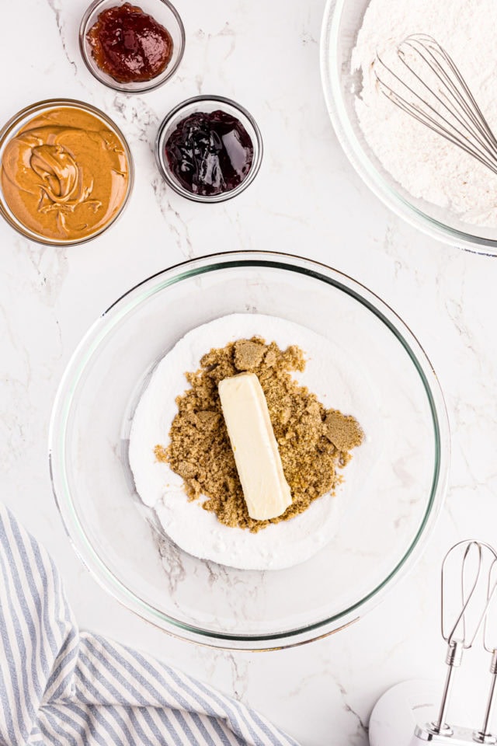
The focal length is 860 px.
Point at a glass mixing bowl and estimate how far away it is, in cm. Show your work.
Pixel: (373, 497)
Edges: (50, 438), (444, 472)
Size in the image = √((444 - 50)² + (472 - 438)²) = 395 px
Physical size ≈ 32.1 cm
Distance = focal length · physical size / size in the image = 860 · 32.1 / 395 = 69.9 cm
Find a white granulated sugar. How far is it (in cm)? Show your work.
Pixel: (168, 484)
Edges: (206, 559), (294, 323)
Size in the image = √((294 - 206)² + (559 - 323)²) = 252 px
Physical size ≈ 20.1 cm
Distance = focal length · physical size / size in the image = 860 · 20.1 / 252 = 68.6 cm
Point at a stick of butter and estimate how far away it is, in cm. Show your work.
Pixel: (254, 446)
Edges: (237, 376), (272, 517)
Size in the image = √((272 - 237)² + (517 - 376)²) = 145 px
Physical size ≈ 11.1 cm
Distance = focal length · physical size / size in the image = 860 · 11.1 / 145 = 65.8 cm
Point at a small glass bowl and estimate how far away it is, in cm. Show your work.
Pixel: (207, 108)
Edges: (158, 167), (254, 119)
Size in the image = √((254 - 158)² + (167 - 119)²) = 107 px
Physical size ≈ 8.4 cm
Distance = focal length · physical size / size in the image = 860 · 8.4 / 107 = 67.5 cm
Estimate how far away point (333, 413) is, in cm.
68.6
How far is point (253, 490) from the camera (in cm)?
66.2
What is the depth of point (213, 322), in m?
0.685
